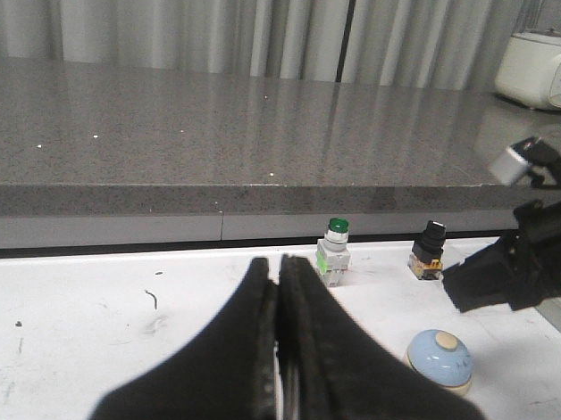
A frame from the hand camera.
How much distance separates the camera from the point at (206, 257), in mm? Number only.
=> 559
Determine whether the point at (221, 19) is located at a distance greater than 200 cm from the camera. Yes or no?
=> No
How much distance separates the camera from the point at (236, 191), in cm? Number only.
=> 53.9
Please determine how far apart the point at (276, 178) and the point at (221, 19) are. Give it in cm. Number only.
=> 63.4
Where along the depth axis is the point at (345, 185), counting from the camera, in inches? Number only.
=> 22.5
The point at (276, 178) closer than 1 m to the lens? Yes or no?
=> Yes
